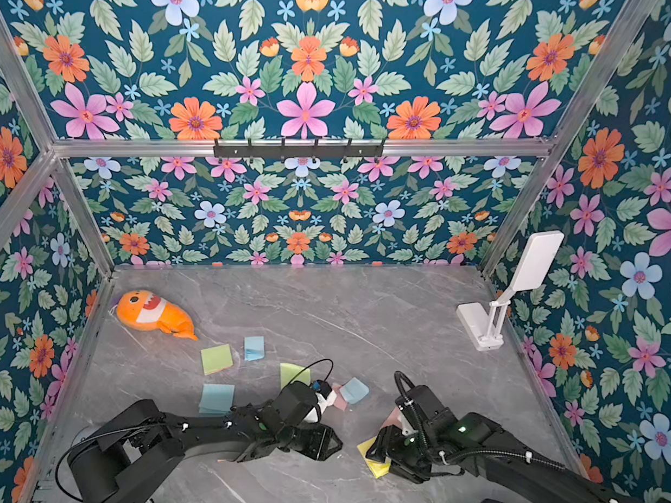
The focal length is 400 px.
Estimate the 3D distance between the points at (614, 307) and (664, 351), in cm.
12.5
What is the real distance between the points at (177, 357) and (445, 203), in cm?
83.3
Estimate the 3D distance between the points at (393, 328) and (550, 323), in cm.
38.0
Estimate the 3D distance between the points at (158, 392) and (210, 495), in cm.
27.1
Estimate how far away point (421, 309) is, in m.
1.13
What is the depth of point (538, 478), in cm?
50.7
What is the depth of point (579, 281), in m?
0.91
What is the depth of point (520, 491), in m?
0.53
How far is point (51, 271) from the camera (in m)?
1.00
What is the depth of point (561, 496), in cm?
48.2
